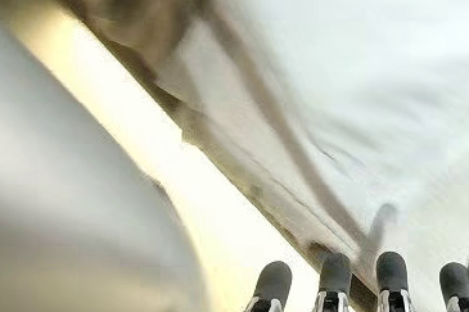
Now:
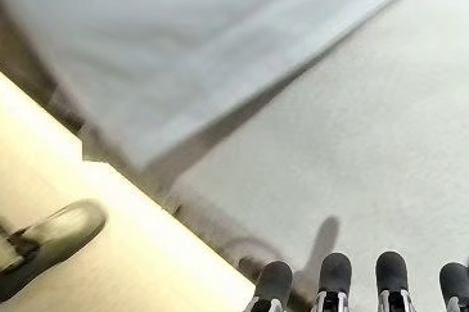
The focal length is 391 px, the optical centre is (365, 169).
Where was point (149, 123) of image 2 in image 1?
[232, 106]
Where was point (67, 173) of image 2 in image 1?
[157, 152]
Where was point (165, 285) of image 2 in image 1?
[232, 263]
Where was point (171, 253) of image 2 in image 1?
[240, 233]
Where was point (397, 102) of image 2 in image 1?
out of view
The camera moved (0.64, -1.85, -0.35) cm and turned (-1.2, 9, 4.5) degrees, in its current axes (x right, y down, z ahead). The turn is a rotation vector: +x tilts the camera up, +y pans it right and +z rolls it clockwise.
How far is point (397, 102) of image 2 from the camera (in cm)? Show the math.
Match in image 1: out of view, so can't triangulate
Estimated depth ≈ 41.4 cm
